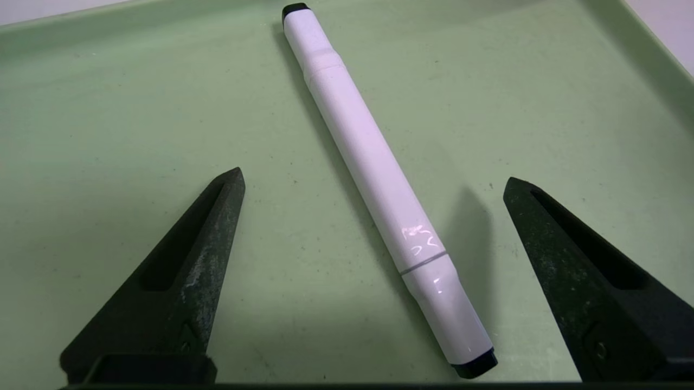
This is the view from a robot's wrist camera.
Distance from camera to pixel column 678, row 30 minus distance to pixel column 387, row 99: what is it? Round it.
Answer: In this image, pixel column 678, row 30 is behind pixel column 387, row 99 by roughly 0.05 meters.
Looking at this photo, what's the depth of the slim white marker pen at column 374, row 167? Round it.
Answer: The estimated depth of the slim white marker pen at column 374, row 167 from the camera is 0.12 meters.
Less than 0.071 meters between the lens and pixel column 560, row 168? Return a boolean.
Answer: False
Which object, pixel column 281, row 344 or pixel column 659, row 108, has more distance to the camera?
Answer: Between pixel column 281, row 344 and pixel column 659, row 108, the more distant from the lens is pixel column 659, row 108.
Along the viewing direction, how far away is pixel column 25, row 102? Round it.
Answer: The distance between the lens and pixel column 25, row 102 is 0.12 meters.
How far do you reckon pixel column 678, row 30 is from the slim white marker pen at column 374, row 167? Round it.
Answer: The distance separating pixel column 678, row 30 and the slim white marker pen at column 374, row 167 is roughly 0.20 meters.
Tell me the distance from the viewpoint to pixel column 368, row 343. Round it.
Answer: Pixel column 368, row 343 is at a depth of 0.11 meters.
